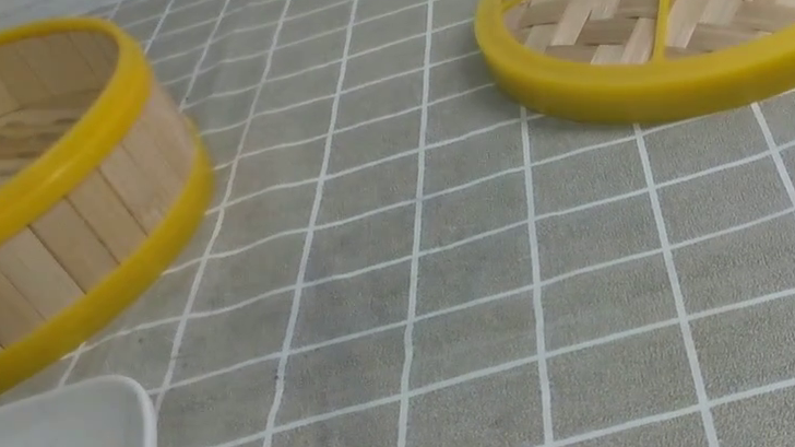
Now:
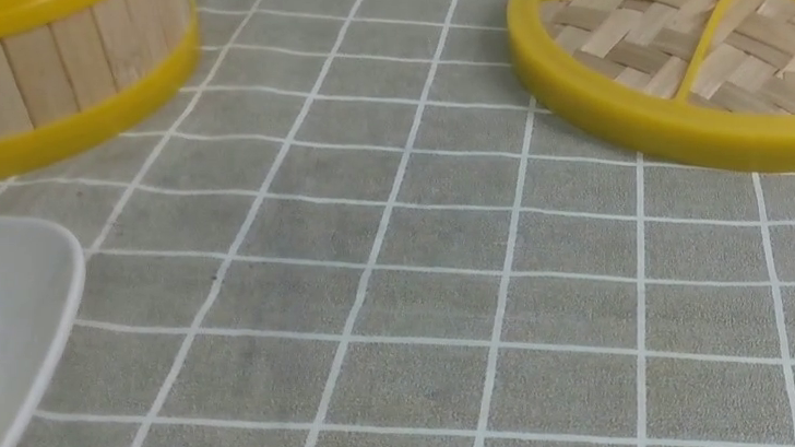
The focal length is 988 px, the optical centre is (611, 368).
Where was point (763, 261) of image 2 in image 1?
[782, 189]
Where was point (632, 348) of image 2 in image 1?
[673, 317]
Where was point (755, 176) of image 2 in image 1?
[754, 107]
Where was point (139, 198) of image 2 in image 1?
[193, 326]
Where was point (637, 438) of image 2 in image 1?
[699, 404]
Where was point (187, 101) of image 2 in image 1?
[214, 222]
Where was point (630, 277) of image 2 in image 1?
[655, 248]
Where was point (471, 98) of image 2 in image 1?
[465, 129]
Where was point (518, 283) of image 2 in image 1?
[549, 291]
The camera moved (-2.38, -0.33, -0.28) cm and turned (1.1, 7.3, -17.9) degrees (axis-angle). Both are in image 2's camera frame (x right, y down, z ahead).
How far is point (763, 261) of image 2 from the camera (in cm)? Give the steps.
In image 1: (782, 189)
Lens distortion: small
Corrected for the turn = (782, 189) rotated by (-1.1, -7.3, 17.9) degrees = (699, 252)
Shift in x = 699 - 763 = -64 px
Pixels from centre = 699 - 611 = 88 px
Depth = (focal length * move right - pixels from centre * move ahead) / shift = (988 * (-2.38) - 88 * (-0.28)) / (-64) = (-2351.44 - (-24.64)) / (-64) = -2326.8 / (-64) = 36.4 cm
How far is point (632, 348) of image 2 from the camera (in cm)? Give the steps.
In image 1: (673, 317)
Lens distortion: small
Corrected for the turn = (673, 317) rotated by (-1.1, -7.3, 17.9) degrees = (559, 338)
Shift in x = 559 - 632 = -73 px
Pixels from centre = 559 - 611 = -52 px
Depth = (focal length * move right - pixels from centre * move ahead) / shift = (988 * (-2.38) - (-52) * (-0.28)) / (-73) = (-2351.44 - 14.56) / (-73) = -2366 / (-73) = 32.4 cm
